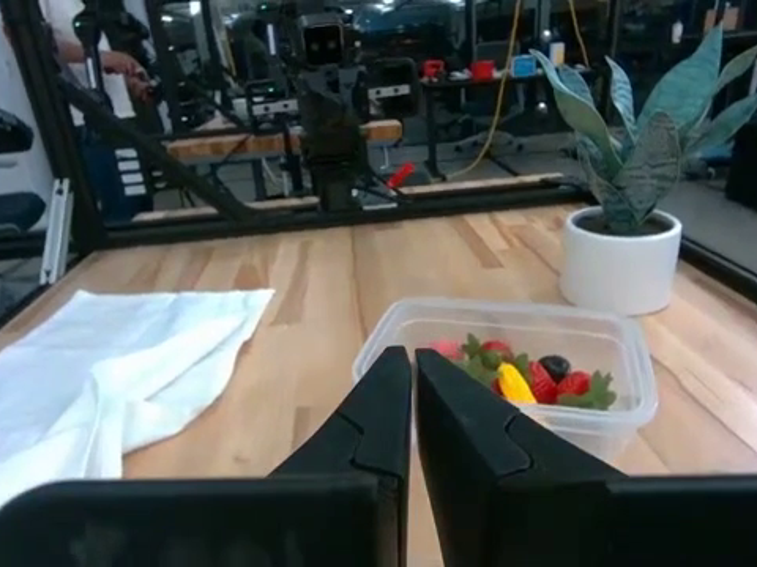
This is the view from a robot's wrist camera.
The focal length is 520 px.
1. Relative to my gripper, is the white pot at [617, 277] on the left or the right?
Right.
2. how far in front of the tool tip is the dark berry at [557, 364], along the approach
0.223 meters.
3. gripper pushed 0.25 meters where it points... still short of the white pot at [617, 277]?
Yep.
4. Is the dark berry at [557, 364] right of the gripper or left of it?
Right.
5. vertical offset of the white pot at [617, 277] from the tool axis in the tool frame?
Down 0.101 meters.
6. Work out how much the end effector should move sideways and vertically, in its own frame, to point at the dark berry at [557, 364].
Right 0.118 meters and down 0.125 meters.
